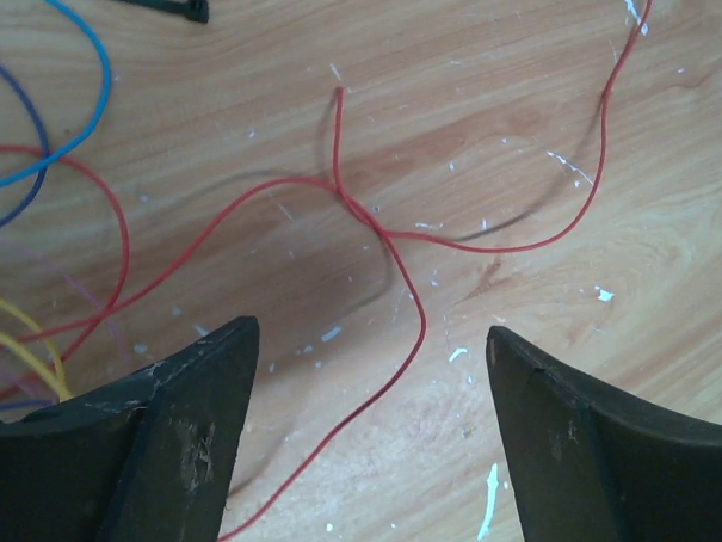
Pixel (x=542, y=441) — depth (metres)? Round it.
0.10 metres

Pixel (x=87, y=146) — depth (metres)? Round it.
0.16 metres

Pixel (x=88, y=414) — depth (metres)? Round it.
0.07 metres

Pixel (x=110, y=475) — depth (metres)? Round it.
0.07 metres

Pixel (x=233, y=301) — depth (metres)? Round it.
0.18 metres

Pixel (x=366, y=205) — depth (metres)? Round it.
0.19 metres

